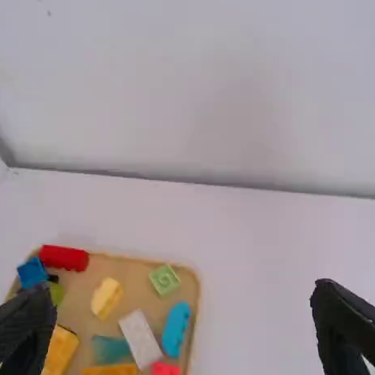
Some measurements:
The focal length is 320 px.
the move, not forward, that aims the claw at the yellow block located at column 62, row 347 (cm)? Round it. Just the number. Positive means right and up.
(-15, -27)
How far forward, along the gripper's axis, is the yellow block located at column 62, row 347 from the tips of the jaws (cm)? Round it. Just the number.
18
